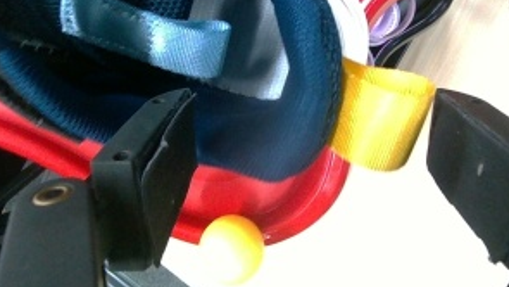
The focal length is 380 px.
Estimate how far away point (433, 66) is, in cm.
46.5
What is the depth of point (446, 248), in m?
0.463
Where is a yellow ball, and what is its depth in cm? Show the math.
Pixel: (232, 241)
Edge pixels: (201, 249), (263, 249)
Apparent size = 263 − 201 = 62 px
Actual size ≈ 2.9 cm
Distance = focal length × actual size ÷ apparent size = 380 × 2.9 ÷ 62 = 17.8 cm
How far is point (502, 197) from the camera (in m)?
0.072
